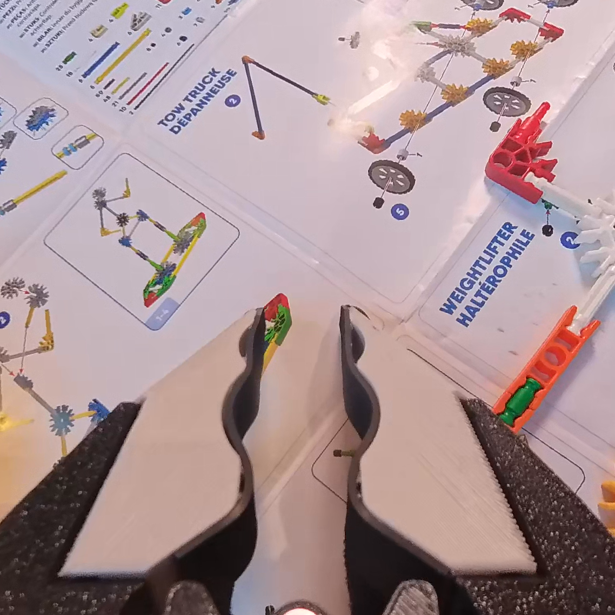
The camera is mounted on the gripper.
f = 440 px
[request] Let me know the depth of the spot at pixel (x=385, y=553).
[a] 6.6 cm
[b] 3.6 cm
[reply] a
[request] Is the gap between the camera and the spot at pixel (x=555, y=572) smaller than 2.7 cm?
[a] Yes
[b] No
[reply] b
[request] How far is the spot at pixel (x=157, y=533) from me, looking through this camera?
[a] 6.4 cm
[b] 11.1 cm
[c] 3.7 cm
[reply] a
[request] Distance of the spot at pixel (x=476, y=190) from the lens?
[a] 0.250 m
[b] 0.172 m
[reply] b
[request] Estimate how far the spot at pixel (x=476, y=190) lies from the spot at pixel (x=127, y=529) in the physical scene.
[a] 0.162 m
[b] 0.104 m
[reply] a
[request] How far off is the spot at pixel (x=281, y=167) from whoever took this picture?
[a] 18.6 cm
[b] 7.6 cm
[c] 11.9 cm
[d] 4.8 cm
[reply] a
